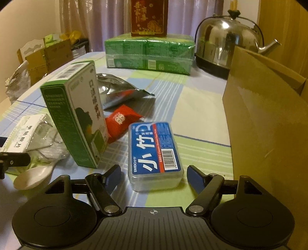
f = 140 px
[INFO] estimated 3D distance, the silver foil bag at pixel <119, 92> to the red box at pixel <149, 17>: 0.297 m
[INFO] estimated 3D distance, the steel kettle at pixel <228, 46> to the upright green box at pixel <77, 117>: 0.447 m
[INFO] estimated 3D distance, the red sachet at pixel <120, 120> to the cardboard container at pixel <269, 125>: 0.182 m
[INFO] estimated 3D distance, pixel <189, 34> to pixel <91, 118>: 1.360 m
